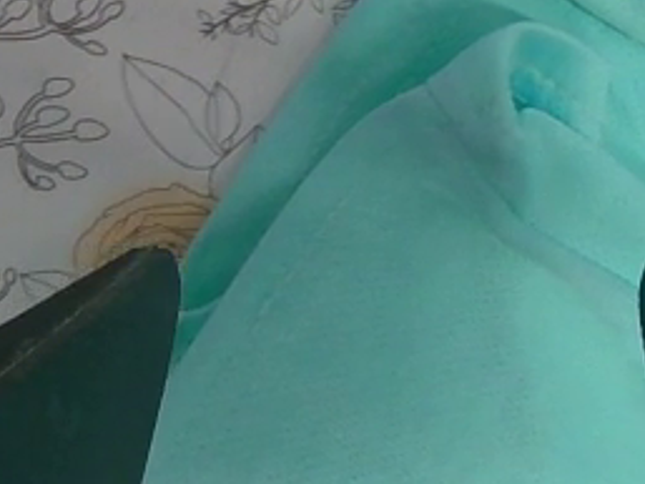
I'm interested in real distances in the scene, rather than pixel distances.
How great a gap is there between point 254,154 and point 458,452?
75mm

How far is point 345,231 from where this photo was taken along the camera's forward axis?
0.629 feet

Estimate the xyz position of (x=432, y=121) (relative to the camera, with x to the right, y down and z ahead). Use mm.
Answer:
(21, -23, 182)

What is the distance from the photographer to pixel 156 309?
5.69 inches

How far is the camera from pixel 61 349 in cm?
10.7

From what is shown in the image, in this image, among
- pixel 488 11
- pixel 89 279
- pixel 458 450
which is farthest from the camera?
pixel 458 450

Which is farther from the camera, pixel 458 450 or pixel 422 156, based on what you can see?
pixel 458 450

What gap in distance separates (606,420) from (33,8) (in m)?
0.141

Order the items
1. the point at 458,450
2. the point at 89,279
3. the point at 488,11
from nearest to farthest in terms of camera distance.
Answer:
the point at 89,279 < the point at 488,11 < the point at 458,450

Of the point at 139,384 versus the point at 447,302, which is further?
the point at 447,302

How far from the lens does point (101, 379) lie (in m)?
0.121

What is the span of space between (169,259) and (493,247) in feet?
0.230

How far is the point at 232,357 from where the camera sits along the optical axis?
0.629 feet

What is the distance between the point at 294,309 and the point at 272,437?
0.98 inches

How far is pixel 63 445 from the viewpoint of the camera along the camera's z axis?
0.109 m

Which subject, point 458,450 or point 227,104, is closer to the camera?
point 227,104

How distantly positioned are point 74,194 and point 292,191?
4.1cm

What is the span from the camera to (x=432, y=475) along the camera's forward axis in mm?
207

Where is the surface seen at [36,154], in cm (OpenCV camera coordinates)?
(-5.3, -1.7, 18.7)

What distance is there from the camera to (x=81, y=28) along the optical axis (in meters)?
0.181

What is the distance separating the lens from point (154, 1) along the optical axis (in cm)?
18.0

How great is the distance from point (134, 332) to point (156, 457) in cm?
6.3

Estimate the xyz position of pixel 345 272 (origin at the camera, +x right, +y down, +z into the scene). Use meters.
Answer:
(0.005, 0.006, 0.193)
